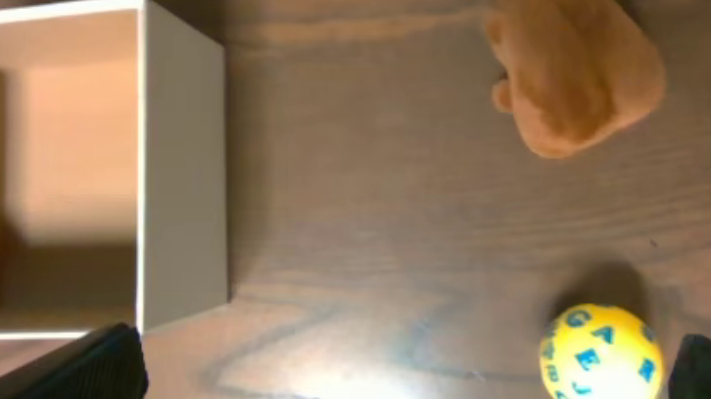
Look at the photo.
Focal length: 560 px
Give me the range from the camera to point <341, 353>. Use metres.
Roughly 0.381 m.
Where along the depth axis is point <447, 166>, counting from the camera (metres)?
About 0.367 m.
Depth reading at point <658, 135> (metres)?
Depth: 0.337 m.
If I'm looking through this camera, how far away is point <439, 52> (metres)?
Looks like 0.371 m.
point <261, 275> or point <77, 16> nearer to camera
Going with point <77, 16>.
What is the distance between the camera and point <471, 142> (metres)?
About 0.364 m from the camera.
